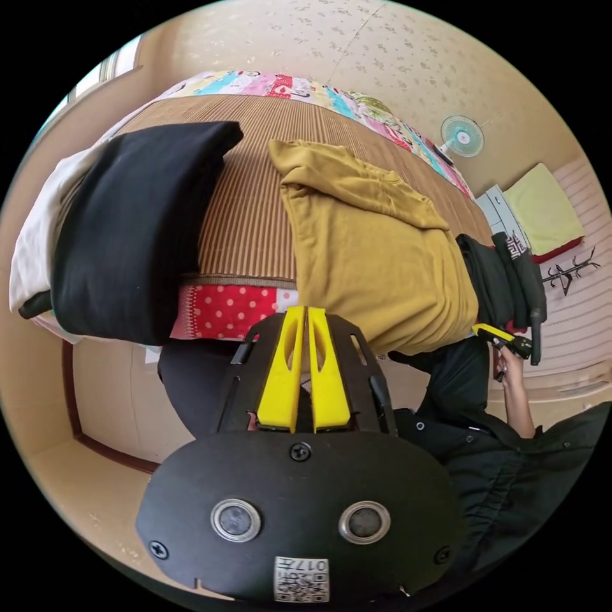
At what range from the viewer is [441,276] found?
1.685ft

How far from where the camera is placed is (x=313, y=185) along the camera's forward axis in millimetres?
362

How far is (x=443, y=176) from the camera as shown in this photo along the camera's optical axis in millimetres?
1003

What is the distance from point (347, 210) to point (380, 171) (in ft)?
1.269

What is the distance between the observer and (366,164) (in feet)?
1.774

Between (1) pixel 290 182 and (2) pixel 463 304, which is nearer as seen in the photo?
(1) pixel 290 182

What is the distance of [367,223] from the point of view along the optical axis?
0.439m

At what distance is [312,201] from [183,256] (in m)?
0.313

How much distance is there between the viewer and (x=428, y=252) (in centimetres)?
53.2

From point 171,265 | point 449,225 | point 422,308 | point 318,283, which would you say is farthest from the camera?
point 449,225

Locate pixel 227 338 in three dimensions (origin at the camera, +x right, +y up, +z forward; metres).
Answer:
(-0.160, -0.050, 0.332)

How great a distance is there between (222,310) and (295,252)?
181 millimetres

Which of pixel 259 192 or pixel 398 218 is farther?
pixel 398 218

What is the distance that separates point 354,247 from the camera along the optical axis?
40.1 cm

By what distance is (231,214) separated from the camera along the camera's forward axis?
1.104ft

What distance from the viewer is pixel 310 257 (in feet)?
1.131

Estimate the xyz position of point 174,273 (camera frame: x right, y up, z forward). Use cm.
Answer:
(-22.7, 6.8, 25.1)

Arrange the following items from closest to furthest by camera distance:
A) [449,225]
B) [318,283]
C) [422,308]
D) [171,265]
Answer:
[171,265]
[318,283]
[422,308]
[449,225]

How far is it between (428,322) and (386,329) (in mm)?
165

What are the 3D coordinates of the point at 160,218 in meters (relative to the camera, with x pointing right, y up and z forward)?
(-0.227, 0.144, 0.195)

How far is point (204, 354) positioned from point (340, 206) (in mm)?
464

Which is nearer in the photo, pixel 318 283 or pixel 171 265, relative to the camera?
pixel 171 265

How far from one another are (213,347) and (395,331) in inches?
17.07
